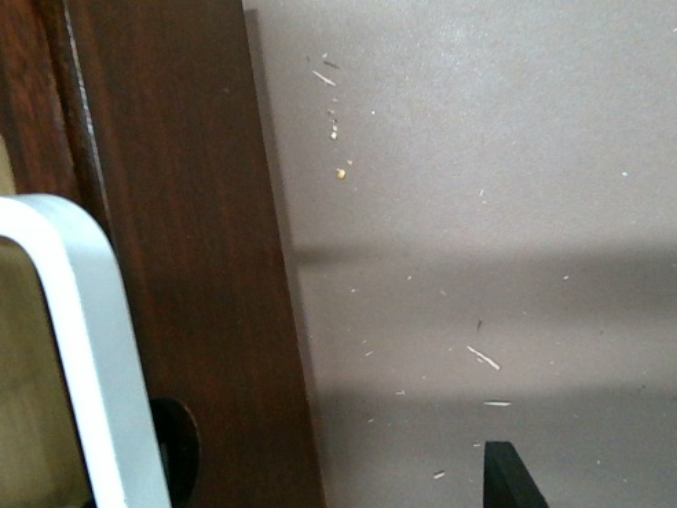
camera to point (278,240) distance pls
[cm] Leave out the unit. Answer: 24.7
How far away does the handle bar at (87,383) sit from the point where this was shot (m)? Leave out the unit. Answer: 0.104
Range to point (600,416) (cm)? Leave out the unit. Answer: 22.1
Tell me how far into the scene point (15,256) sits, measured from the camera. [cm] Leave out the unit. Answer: 12.4
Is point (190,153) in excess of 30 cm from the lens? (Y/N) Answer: N
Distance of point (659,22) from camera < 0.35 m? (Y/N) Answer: Y
